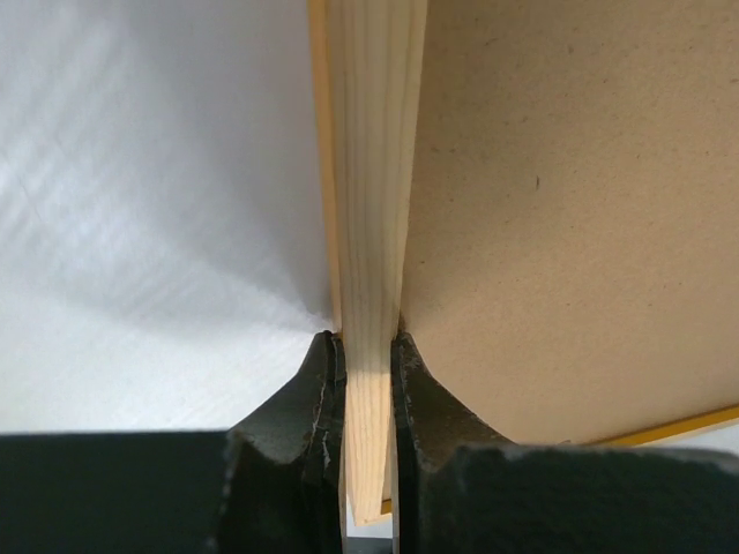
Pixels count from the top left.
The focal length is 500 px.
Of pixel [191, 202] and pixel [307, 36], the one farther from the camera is pixel [191, 202].
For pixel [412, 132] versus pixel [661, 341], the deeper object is pixel [661, 341].
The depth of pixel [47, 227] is 10.4 centimetres.
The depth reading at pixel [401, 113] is 9.5 centimetres.
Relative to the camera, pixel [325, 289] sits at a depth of 13.9 centimetres.
